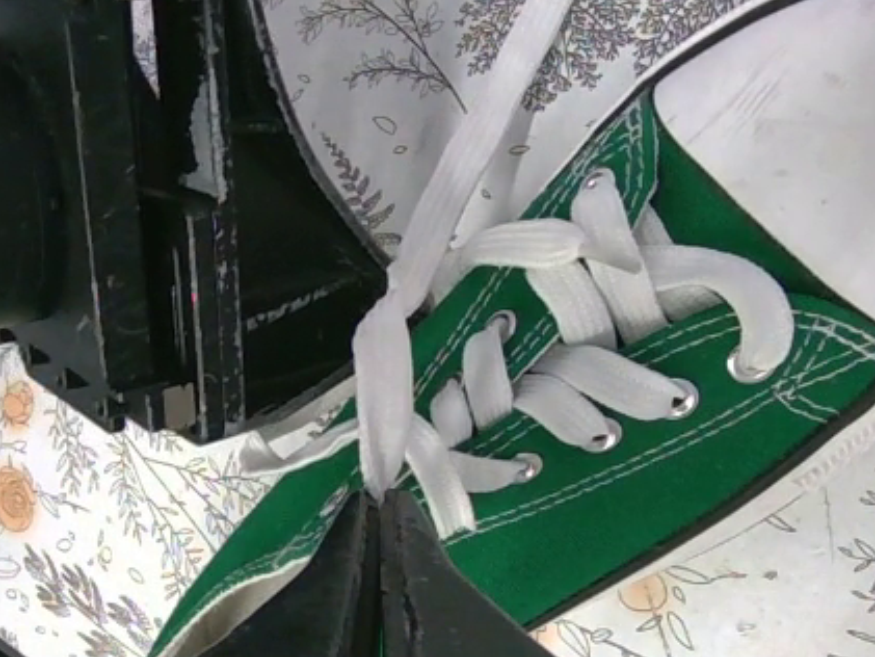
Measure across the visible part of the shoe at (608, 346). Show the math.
Real size ≈ 12.5 cm
Edge pixels: (413, 218), (818, 484)
Apparent size = √((818 - 413)² + (484 - 218)²) = 485 px
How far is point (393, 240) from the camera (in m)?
0.265
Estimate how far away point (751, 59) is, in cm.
17.3
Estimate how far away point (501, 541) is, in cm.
20.4
